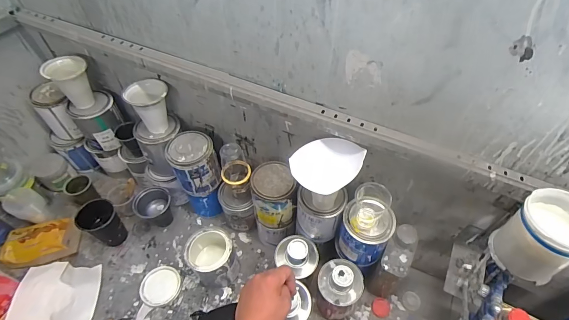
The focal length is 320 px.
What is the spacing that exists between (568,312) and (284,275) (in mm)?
672

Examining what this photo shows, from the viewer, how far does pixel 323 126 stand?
57.4 cm

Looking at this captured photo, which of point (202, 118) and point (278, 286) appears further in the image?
point (202, 118)

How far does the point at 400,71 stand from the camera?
1.530ft

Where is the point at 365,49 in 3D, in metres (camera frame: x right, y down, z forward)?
(0.122, -0.166, 0.466)

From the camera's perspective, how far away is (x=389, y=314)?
79.0 cm

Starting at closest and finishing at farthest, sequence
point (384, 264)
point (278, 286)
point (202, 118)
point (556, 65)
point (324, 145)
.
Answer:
point (556, 65)
point (278, 286)
point (324, 145)
point (384, 264)
point (202, 118)

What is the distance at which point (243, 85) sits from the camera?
2.025 feet

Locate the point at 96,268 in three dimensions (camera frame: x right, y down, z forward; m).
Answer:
(-0.490, 0.283, 0.879)

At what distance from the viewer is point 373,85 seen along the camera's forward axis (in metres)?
0.506

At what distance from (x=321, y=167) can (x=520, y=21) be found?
353 mm

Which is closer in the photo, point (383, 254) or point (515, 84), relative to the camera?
point (515, 84)

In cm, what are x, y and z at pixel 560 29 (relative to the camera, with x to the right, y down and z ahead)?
(31.1, -14.7, 33.3)

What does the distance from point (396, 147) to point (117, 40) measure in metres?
0.619

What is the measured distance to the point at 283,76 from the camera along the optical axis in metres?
0.586

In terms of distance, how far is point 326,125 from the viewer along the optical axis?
1.875ft

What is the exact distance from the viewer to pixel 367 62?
481 mm

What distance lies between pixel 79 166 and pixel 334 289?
856mm

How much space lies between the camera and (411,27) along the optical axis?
414 mm

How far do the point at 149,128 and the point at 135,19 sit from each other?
244mm

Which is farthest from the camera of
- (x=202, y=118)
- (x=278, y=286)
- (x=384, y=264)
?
(x=202, y=118)

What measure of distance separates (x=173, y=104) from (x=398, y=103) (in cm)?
54.2
